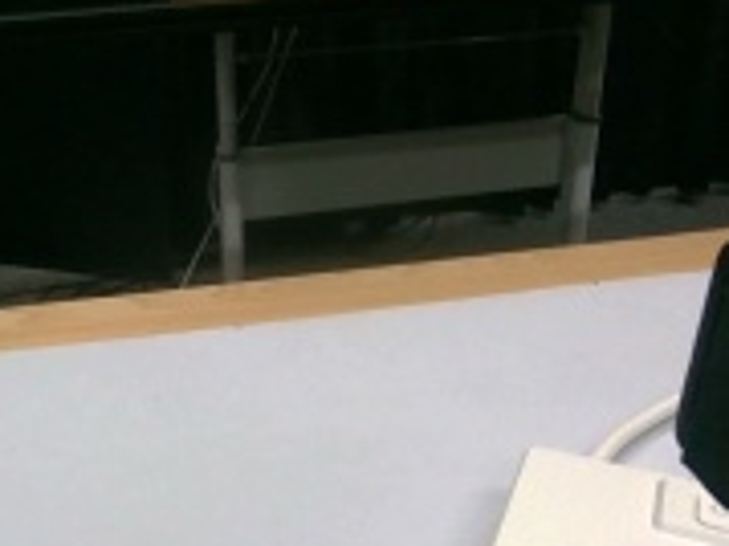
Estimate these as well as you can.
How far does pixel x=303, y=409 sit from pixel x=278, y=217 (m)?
1.60 metres.
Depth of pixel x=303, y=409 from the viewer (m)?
0.40 metres.
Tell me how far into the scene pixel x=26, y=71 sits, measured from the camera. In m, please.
1.92 metres.
